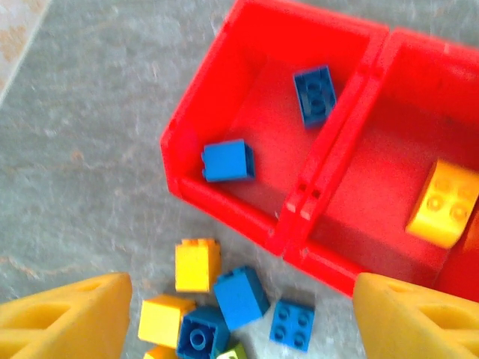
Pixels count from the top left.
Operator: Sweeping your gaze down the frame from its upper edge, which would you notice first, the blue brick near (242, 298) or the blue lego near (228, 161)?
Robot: The blue lego
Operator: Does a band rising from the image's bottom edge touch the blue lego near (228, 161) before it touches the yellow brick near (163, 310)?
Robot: No
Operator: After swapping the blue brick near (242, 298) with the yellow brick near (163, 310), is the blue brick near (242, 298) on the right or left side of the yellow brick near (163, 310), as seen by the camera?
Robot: Left
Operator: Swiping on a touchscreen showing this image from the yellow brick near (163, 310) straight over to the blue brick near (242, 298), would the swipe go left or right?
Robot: Right
